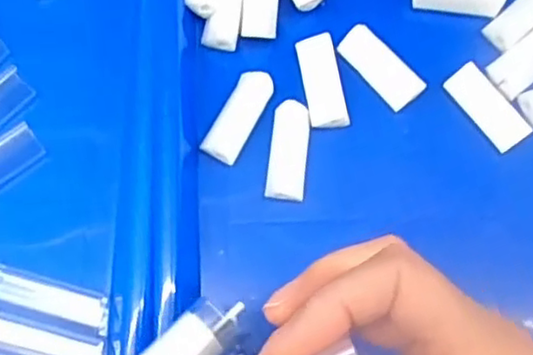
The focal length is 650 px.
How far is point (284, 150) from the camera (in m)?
0.31
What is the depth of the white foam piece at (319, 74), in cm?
32.6
